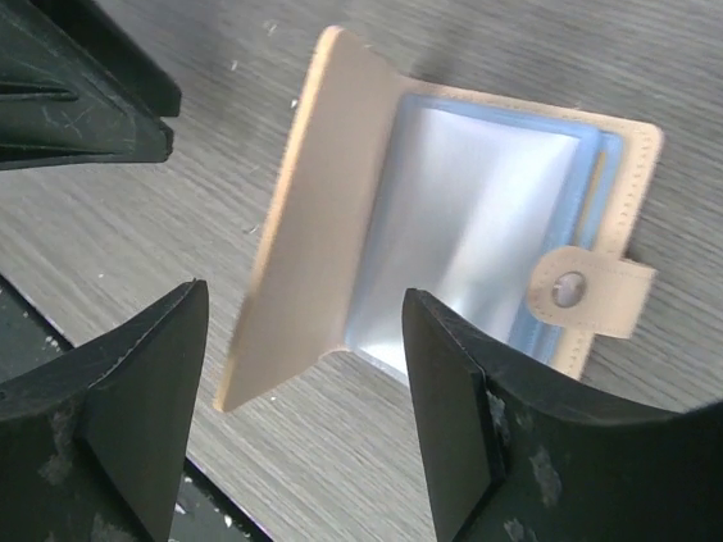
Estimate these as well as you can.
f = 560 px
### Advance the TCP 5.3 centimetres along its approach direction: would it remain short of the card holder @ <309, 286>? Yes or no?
no

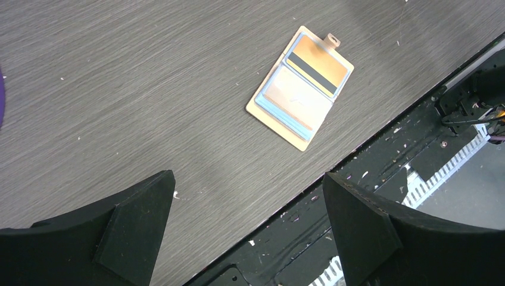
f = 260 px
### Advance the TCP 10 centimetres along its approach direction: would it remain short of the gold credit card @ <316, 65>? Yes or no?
yes

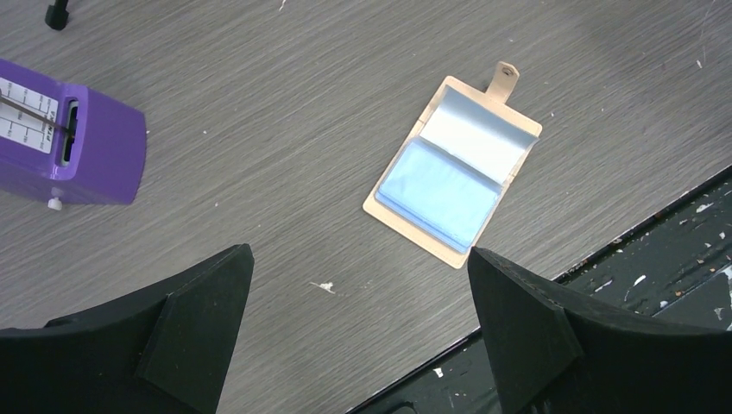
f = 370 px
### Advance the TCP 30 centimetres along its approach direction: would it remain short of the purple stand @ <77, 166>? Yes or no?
no

